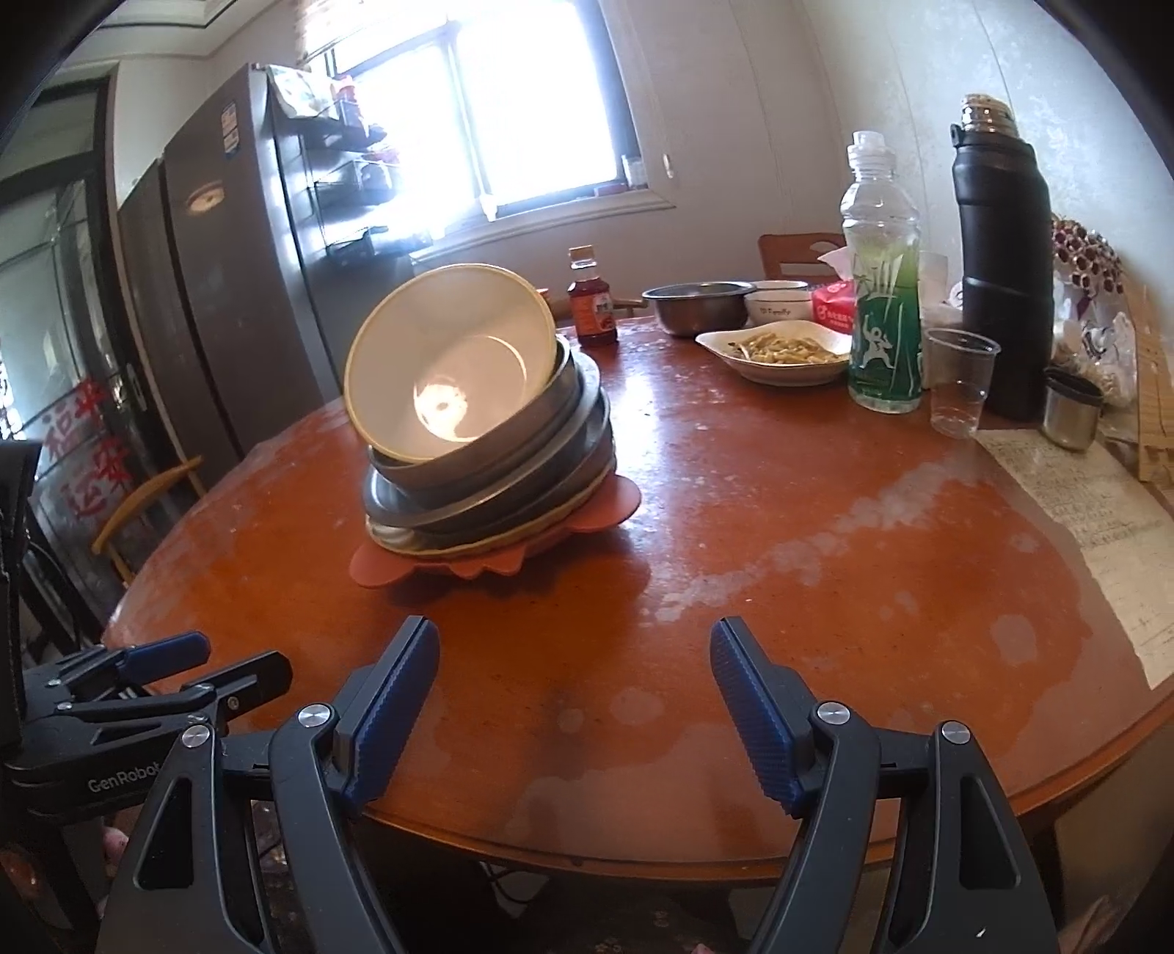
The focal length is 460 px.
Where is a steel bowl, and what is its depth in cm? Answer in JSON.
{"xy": [438, 481], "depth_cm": 18.9}
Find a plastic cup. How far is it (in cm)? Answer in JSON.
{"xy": [952, 362], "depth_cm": 23.1}
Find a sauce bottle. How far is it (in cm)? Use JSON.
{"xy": [588, 293], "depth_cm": 59.8}
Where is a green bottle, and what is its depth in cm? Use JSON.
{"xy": [882, 233], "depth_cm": 23.4}
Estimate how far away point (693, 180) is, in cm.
113.3
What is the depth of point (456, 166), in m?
1.269
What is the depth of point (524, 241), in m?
1.329
